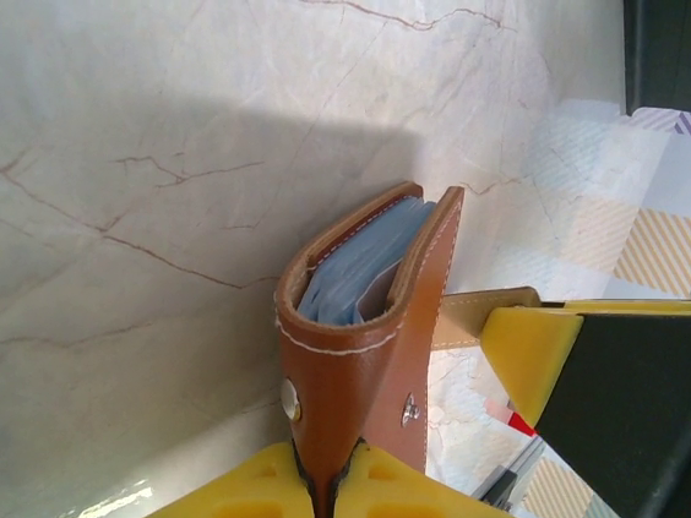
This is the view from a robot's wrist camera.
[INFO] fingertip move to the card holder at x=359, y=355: 0.5 centimetres right, 3.5 centimetres up, 1.1 centimetres back
